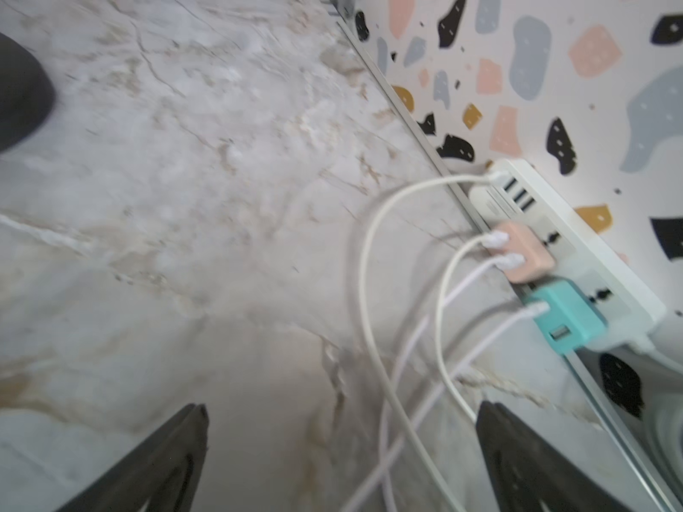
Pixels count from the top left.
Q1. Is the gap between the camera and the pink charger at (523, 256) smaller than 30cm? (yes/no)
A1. yes

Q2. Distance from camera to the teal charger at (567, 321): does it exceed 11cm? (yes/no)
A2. yes

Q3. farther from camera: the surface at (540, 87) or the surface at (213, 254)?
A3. the surface at (540, 87)

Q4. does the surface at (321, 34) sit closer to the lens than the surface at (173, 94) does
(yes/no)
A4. no

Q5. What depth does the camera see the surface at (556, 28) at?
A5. 21.9cm

